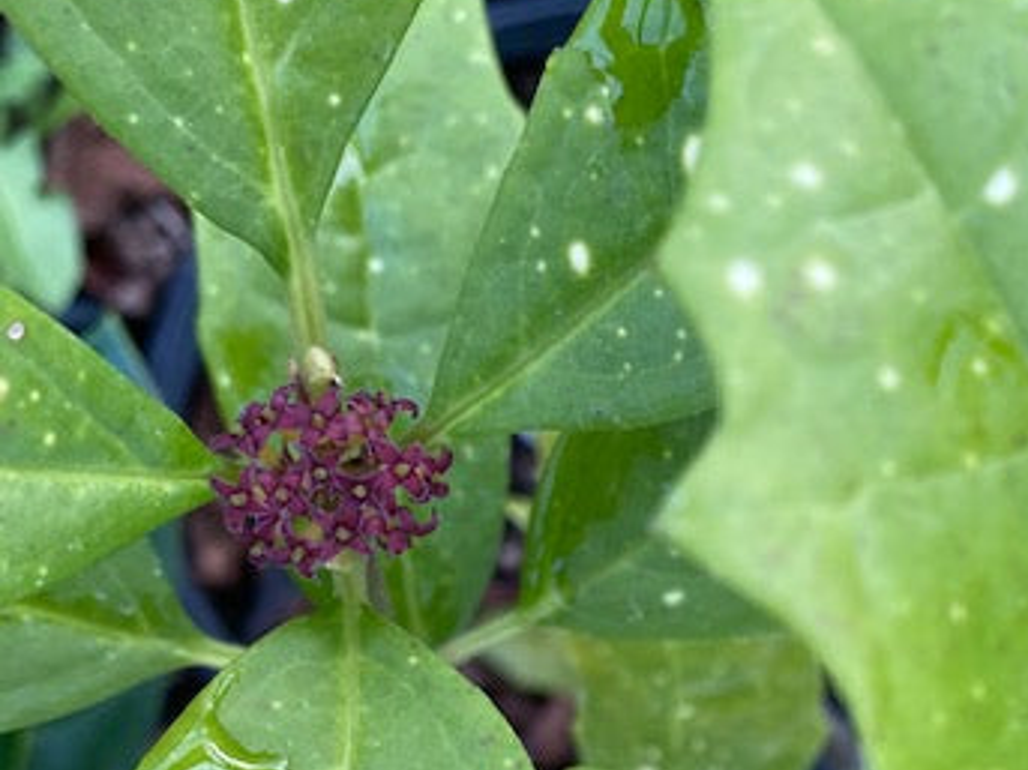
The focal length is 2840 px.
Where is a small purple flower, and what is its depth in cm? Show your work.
Position in the image: (328, 477)
Edges: (214, 480), (448, 468)
Span in pixels = sqrt((448 - 214)^2 + (480 - 468)^2) = 234 px
Real span ≈ 2.7 cm
Depth = focal length * real span / span in pixels = 2840 * 2.7 / 234 = 32.8 cm
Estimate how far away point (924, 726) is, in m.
0.27
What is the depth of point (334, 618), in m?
0.33
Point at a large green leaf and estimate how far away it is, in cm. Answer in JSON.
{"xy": [591, 223], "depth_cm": 32.7}
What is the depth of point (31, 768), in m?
0.49
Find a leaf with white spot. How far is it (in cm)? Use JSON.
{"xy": [397, 274], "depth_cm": 40.3}
